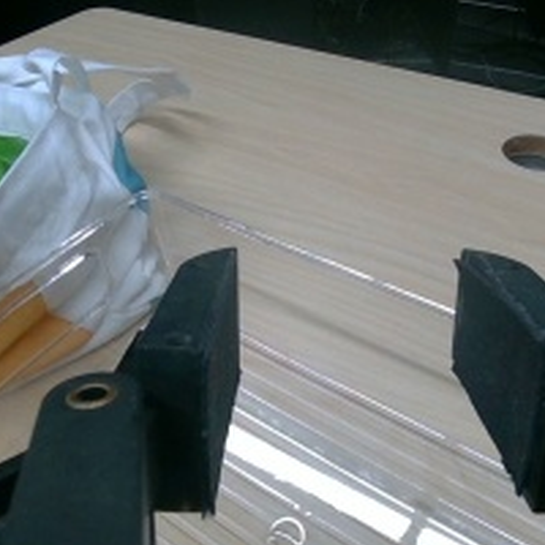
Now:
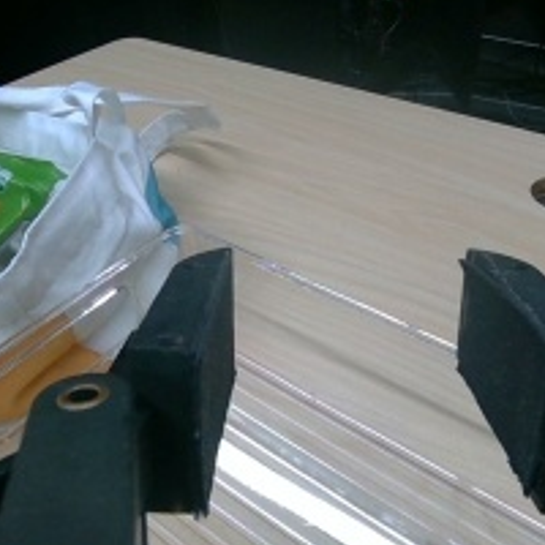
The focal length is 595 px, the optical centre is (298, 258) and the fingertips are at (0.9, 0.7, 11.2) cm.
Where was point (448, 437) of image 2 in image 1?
[421, 391]
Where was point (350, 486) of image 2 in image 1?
[326, 443]
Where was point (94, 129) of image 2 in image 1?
[55, 96]
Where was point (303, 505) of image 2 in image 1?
[278, 462]
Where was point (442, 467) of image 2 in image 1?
[417, 421]
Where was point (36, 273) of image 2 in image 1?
[0, 240]
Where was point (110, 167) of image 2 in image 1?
[74, 134]
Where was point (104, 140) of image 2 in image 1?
[68, 107]
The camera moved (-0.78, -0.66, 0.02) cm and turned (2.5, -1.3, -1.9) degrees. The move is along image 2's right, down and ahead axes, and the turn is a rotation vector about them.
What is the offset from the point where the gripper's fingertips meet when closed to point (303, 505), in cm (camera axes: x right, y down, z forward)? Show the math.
In image 1: (278, 462)
Lens distortion: small
Corrected for the turn = (278, 462) rotated by (-2.5, 1.3, 1.9) degrees = (284, 491)
Parallax in x = 284 - 303 = -19 px
Pixels from centre = 284 - 298 = -14 px
Depth = (focal length * move right - pixels from centre * move ahead) / parallax = (595 * (-0.78) - (-14) * 0.02) / (-19) = (-464.1 - (-0.28)) / (-19) = -463.82 / (-19) = 24.4 cm
Right of the camera = (x - centre x) * depth / focal length = (303 - 298) * 24.4 / 595 = 0.2 cm
Down from the camera = (y - centre y) * depth / focal length = (505 - 258) * 24.4 / 595 = 10.1 cm
Offset = (right, down, depth) - fingertips = (0.2, 10.1, 24.4) - (0.9, 0.7, 11.2) = (-0.7, 9.4, 13.2) cm
Between the fingers? no
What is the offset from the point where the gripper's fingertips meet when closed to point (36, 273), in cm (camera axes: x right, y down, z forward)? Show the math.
In image 1: (0, 240)
Lens distortion: small
Corrected for the turn = (0, 240) rotated by (-2.5, 1.3, 1.9) degrees = (17, 256)
Parallax in x = 17 - 36 = -19 px
Pixels from centre = 17 - 298 = -281 px
Depth = (focal length * move right - pixels from centre * move ahead) / parallax = (595 * (-0.78) - (-281) * 0.02) / (-19) = (-464.1 - (-5.62)) / (-19) = -458.48 / (-19) = 24.1 cm
Right of the camera = (x - centre x) * depth / focal length = (36 - 298) * 24.1 / 595 = -10.6 cm
Down from the camera = (y - centre y) * depth / focal length = (273 - 258) * 24.1 / 595 = 0.6 cm
Offset = (right, down, depth) - fingertips = (-10.6, 0.6, 24.1) - (0.9, 0.7, 11.2) = (-11.5, -0.1, 12.9) cm
Between the fingers? no
